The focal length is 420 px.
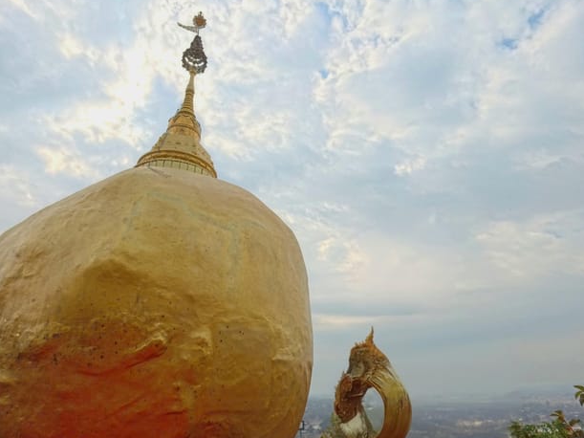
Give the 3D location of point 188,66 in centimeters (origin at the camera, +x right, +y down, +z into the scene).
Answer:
(-197, -289, 819)

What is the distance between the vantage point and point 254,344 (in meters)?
3.22

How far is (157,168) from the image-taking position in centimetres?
427

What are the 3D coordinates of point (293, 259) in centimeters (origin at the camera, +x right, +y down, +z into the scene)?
(2, 42, 417)

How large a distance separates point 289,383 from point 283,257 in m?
1.16

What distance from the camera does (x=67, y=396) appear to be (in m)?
2.94

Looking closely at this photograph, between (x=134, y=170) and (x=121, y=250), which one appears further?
(x=134, y=170)

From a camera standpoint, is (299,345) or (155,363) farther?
(299,345)

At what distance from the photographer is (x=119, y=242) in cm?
323

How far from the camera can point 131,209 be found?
3.51 metres

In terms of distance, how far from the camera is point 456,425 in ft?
107

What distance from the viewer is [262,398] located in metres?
3.21

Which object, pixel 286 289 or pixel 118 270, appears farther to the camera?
pixel 286 289

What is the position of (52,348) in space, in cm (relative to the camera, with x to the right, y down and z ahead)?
(-173, 94, 297)

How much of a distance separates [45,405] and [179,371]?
993 millimetres

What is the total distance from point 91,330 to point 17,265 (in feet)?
3.36

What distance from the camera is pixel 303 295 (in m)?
4.00

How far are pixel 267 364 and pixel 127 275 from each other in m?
1.27

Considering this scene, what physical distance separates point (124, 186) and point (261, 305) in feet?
5.40

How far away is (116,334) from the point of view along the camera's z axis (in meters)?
2.97

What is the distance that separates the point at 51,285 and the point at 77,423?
1037mm
